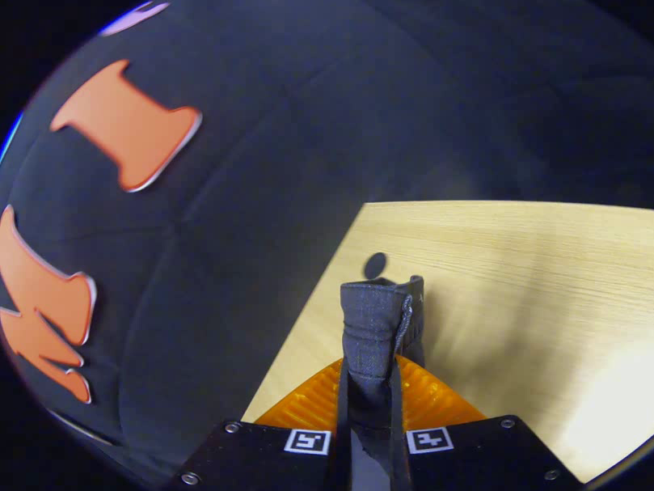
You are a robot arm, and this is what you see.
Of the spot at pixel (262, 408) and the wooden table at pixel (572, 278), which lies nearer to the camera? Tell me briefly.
The wooden table at pixel (572, 278) is nearer.

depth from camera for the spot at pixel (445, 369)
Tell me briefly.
Depth: 21.8 cm.

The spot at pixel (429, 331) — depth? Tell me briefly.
The depth is 26.4 cm.

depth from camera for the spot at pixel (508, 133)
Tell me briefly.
I'd say 35.9 cm.

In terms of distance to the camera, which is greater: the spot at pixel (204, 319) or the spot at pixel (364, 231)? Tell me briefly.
That's the spot at pixel (364, 231).

